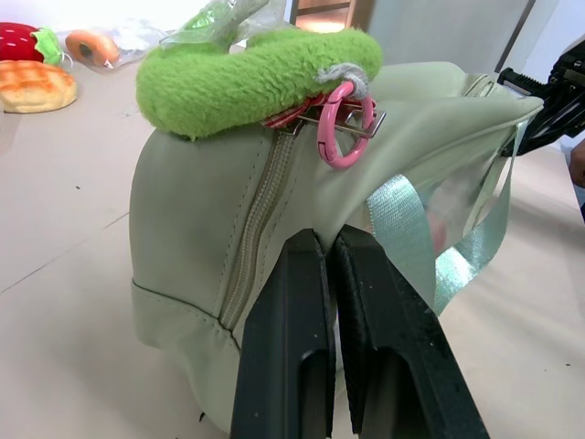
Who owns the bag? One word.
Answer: Unknown
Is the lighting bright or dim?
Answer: The scene is brightly lit.
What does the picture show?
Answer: A black gripper holds part of a pale green bag with a zipper, a fuzzy green item and a pink ring, on a light surface with a few food-like items behind it.
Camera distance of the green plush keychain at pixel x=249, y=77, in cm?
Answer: 10.0 centimeters
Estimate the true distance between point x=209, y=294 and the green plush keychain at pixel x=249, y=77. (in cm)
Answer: 7.8 centimeters
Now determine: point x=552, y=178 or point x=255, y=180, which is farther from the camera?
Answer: point x=552, y=178
